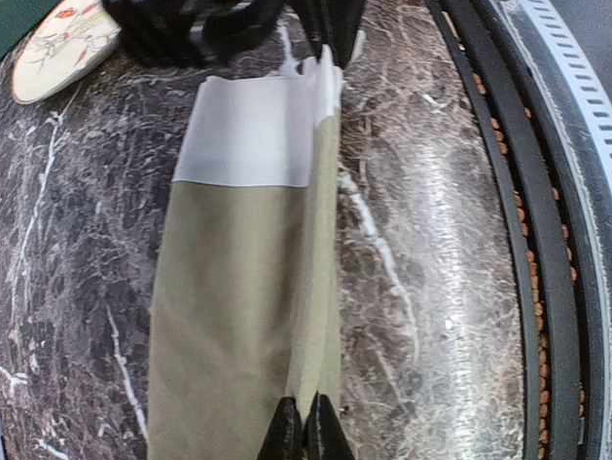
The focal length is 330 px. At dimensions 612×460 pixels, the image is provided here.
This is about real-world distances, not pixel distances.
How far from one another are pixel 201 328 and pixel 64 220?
14.5 centimetres

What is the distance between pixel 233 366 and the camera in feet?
0.53

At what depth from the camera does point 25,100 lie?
0.22 meters

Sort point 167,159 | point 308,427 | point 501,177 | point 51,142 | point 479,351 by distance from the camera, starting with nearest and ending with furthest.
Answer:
point 308,427, point 479,351, point 501,177, point 167,159, point 51,142

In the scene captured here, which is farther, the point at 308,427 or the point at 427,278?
the point at 427,278

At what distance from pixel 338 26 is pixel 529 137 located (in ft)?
0.45

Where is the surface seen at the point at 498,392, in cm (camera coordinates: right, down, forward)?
(10.1, 8.4, 14.1)

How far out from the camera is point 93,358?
6.97 inches

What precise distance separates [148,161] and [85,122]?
94mm

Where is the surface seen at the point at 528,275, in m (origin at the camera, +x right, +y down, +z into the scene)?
(0.122, 0.024, 0.154)

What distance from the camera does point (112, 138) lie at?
0.715 ft

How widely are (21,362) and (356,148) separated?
0.978 feet

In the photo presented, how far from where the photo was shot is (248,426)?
0.15m

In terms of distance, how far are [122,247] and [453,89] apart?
23.6 centimetres

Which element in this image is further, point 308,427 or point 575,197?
point 575,197

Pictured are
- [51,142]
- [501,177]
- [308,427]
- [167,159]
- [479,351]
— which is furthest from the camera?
[51,142]

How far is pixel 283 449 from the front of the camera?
0.206 ft

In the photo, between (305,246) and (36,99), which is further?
(36,99)

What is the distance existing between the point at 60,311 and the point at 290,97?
21.8cm

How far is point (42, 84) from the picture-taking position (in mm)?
243

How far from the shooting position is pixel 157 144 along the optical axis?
0.21 meters

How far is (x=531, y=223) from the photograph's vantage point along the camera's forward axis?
6.33 inches

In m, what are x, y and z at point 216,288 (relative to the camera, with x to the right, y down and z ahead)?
(-0.048, 0.032, 0.173)
